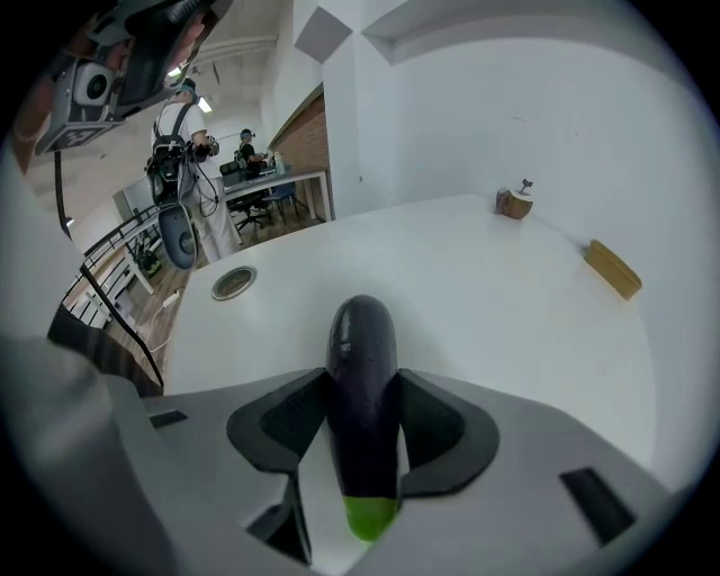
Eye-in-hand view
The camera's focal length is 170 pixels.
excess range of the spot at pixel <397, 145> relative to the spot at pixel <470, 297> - 22 inches
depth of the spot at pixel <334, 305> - 7 inches
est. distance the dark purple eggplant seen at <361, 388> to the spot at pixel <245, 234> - 132 inches
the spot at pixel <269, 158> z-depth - 177 inches
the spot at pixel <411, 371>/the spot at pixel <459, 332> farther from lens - the spot at pixel <459, 332>
